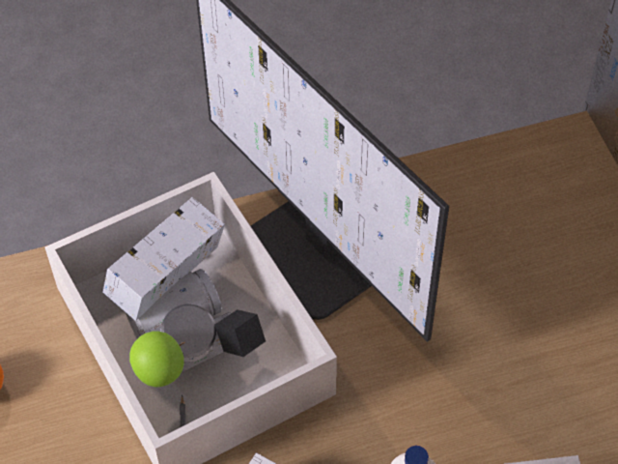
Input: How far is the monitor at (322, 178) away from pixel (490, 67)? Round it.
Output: They're about 1.7 meters apart.
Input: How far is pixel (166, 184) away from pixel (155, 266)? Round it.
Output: They're about 1.4 meters apart.
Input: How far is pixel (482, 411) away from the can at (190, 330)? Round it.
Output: They're about 0.5 meters apart.
